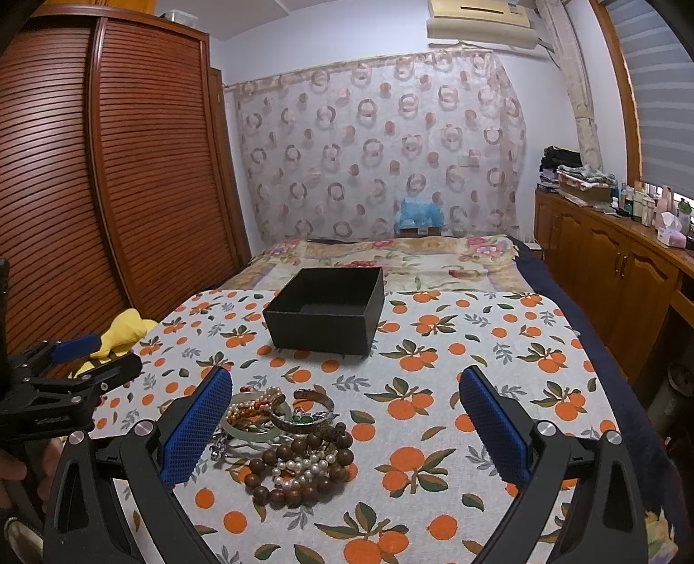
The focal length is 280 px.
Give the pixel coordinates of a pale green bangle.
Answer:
[252,436]

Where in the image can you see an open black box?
(325, 313)

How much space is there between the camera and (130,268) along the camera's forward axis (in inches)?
30.90

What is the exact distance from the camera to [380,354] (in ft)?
1.046

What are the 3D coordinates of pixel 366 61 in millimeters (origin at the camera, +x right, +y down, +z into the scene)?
(147, -1708, 1654)

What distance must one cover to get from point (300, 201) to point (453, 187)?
124.5 centimetres

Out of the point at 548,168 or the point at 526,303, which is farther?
the point at 548,168

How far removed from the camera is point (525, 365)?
255 millimetres

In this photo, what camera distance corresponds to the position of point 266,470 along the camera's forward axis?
0.632ft

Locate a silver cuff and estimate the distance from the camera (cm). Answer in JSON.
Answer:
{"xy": [309, 410], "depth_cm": 25.5}

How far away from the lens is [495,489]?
14.7cm

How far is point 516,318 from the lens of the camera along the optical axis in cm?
33.2

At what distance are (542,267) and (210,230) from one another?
62.91 inches

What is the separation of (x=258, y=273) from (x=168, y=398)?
3.426ft

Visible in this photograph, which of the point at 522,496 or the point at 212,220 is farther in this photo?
the point at 212,220

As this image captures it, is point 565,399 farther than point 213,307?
No

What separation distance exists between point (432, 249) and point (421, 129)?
3.573 ft

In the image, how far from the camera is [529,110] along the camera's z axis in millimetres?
1509

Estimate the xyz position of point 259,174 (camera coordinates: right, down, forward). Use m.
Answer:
(-0.760, -0.935, 2.219)

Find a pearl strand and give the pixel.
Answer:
(303, 469)

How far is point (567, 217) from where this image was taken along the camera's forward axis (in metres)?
1.362
